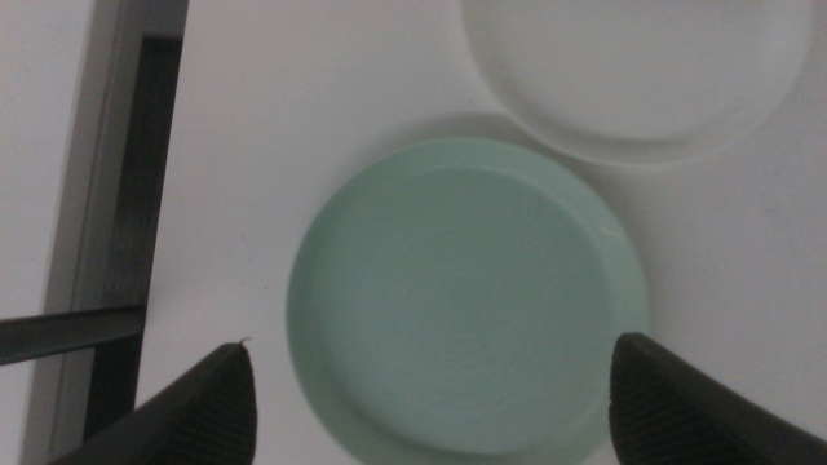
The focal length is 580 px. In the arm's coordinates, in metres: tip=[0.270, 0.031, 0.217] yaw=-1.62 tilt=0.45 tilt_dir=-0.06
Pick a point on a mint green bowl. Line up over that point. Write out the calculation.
Mint green bowl: pixel (468, 301)
Going straight down, the gripper lands at: (423, 322)
Offset right in the image ~ 0.025 m
Offset up in the image ~ 0.010 m
Image right, in the arm's axes = (cos(yaw), sin(yaw)) = (cos(-1.62), sin(-1.62)) = (-0.049, -0.999)
Image up, in the arm's axes = (-sin(yaw), cos(yaw)) = (0.999, -0.049)
Move = offset right * image right + offset up * image up = 0.025 * (-0.049, -0.999) + 0.010 * (0.999, -0.049) = (0.009, -0.025) m
New position = tip + move = (0.270, 0.031) + (0.009, -0.025) = (0.279, 0.006) m
Distance to move = sqrt(0.009**2 + (-0.025)**2) = 0.027 m
Lined up before the move (within 0.02 m)? 0.027 >= 0.02, so no
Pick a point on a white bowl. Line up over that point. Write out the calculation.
White bowl: pixel (641, 71)
Going straight down, the gripper lands at: (423, 322)
Offset right in the image ~ 0.127 m
Offset up in the image ~ 0.133 m
Image right, in the arm's axes = (cos(yaw), sin(yaw)) = (cos(-1.62), sin(-1.62)) = (-0.049, -0.999)
Image up, in the arm's axes = (-sin(yaw), cos(yaw)) = (0.999, -0.049)
Move = offset right * image right + offset up * image up = 0.127 * (-0.049, -0.999) + 0.133 * (0.999, -0.049) = (0.127, -0.133) m
New position = tip + move = (0.270, 0.031) + (0.127, -0.133) = (0.397, -0.102) m
Distance to move = sqrt(0.127**2 + (-0.133)**2) = 0.184 m
Lined up before the move (within 0.02 m)? 0.184 >= 0.02, so no
